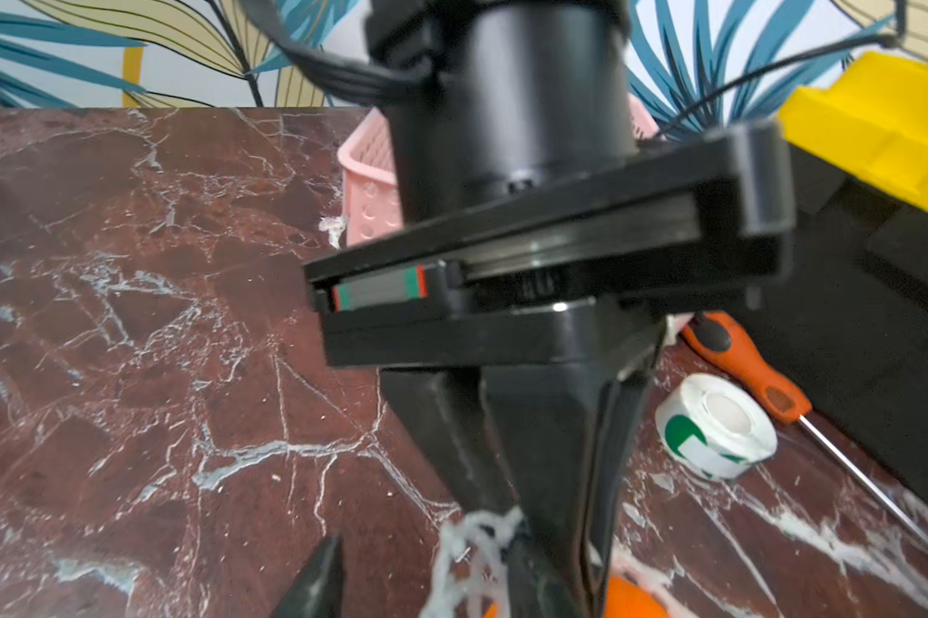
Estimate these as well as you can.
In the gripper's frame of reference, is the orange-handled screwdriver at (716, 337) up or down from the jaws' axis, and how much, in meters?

The gripper should go 0.05 meters down.

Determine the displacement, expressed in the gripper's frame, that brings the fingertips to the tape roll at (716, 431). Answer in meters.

It's 0.16 meters to the right, 0.06 meters down and 0.12 meters forward.

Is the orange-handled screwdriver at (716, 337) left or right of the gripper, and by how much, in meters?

0.21 meters to the right or so.

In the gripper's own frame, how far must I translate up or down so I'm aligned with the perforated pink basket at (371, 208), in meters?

It's 0.03 meters up.

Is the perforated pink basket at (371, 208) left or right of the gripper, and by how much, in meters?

0.04 meters to the left or so.

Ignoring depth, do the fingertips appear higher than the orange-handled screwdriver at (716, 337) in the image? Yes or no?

No.

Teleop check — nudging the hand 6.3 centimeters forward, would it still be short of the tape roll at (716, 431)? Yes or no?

yes

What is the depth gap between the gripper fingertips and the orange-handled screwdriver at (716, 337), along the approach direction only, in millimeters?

Close to 199 millimeters.

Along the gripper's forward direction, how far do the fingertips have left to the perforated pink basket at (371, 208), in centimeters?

It's 20 centimeters.

